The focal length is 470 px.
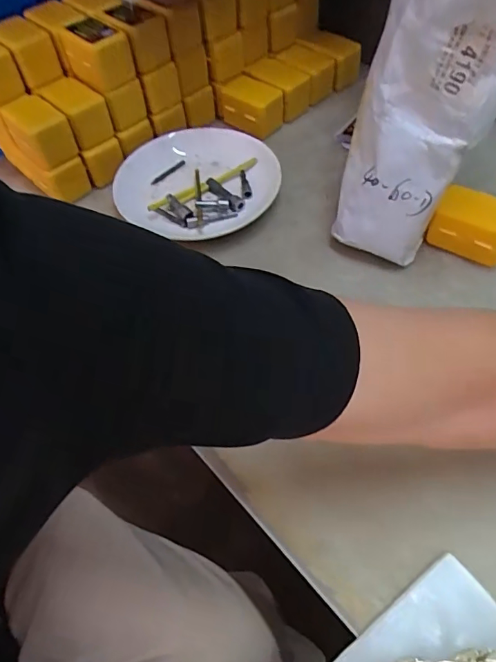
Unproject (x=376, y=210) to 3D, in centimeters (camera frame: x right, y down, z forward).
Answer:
(12.9, -12.1, 47.6)

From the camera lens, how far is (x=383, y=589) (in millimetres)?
355

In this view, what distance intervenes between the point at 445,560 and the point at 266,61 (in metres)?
0.657

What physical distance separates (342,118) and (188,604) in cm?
64.3

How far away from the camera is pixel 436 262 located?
1.685 feet

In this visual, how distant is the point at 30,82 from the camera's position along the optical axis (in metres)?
0.577

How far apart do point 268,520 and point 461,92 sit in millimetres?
383

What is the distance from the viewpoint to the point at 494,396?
267 mm

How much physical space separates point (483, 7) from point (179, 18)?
35.9 centimetres

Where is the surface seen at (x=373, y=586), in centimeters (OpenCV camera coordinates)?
(9.4, 19.2, 35.7)

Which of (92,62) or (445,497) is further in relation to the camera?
(92,62)

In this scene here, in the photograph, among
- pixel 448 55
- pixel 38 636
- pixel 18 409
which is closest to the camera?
pixel 18 409

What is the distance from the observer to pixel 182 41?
22.88 inches

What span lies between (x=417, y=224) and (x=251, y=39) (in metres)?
0.403

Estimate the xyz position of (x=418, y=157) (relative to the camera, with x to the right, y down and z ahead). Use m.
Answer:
(0.153, -0.156, 0.425)

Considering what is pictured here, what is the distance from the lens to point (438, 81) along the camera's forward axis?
15.30 inches

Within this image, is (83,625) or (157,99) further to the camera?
(157,99)

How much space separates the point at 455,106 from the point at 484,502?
1.048ft

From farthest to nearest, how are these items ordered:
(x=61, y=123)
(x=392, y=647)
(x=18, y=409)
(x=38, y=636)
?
(x=61, y=123), (x=38, y=636), (x=392, y=647), (x=18, y=409)

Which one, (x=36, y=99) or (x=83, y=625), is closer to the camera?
(x=83, y=625)

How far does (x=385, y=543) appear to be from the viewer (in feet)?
1.221

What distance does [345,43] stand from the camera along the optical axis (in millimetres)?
680

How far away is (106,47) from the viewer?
0.526m
